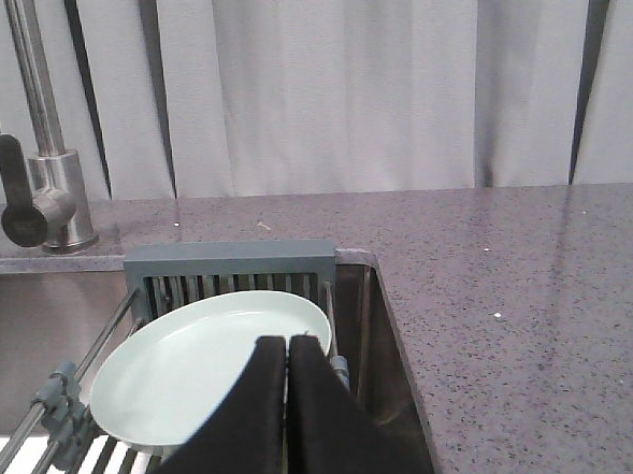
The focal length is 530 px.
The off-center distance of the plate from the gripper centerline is 9.5 centimetres left.
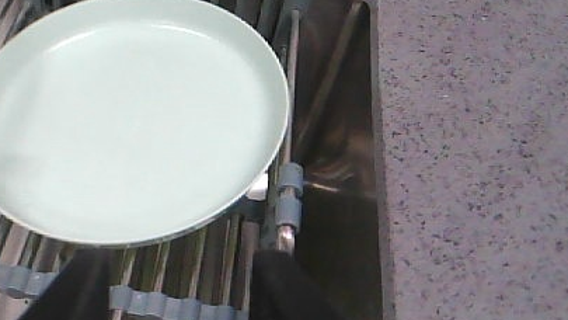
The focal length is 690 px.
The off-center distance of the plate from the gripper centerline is 3.0 centimetres left.
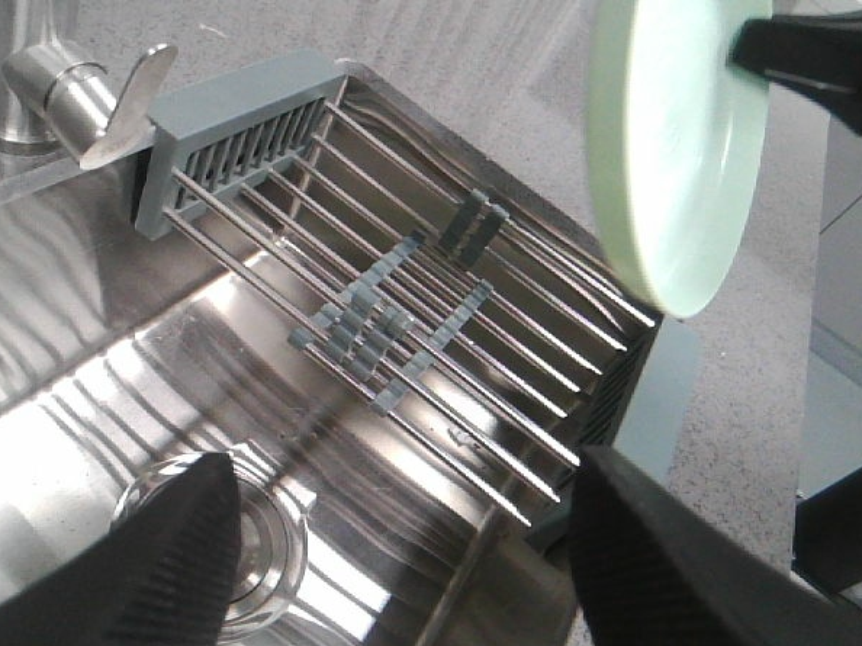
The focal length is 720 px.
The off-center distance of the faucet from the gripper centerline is 17.1 centimetres left.
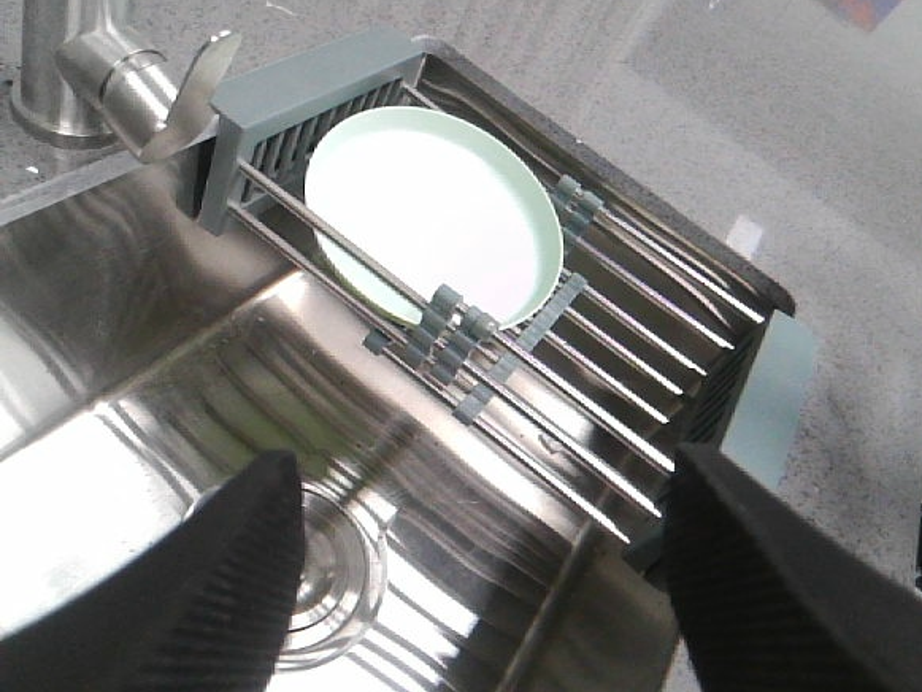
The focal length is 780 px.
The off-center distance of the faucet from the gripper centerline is 17.4 centimetres left.
